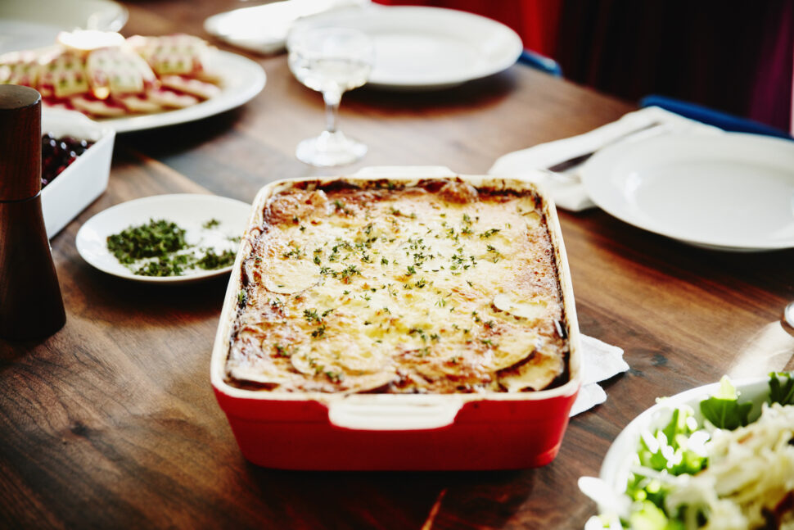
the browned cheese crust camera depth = 27.0 inches.
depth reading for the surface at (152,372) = 28.1 inches.
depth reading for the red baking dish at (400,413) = 23.1 inches.
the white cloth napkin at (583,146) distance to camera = 37.8 inches.
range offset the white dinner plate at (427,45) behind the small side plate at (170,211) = 14.0 inches.
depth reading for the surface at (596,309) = 30.5 inches.
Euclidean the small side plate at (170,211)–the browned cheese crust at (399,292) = 10.3 inches.
